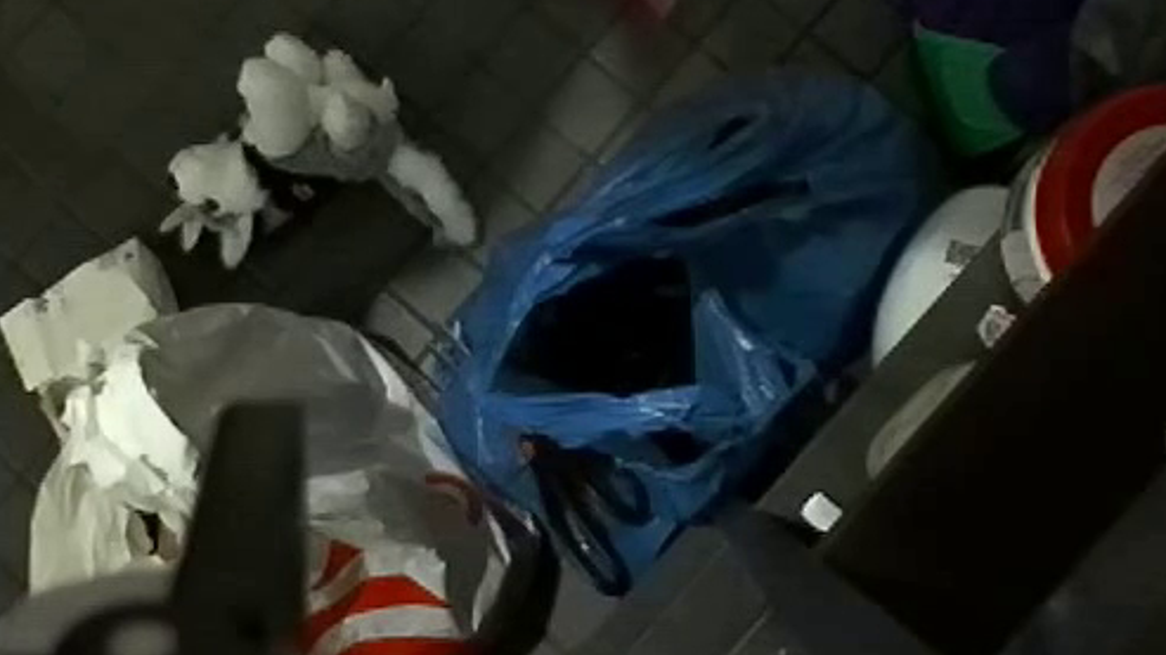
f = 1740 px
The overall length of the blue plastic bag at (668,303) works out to 32.9 cm.
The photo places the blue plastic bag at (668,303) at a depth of 98.6 cm.
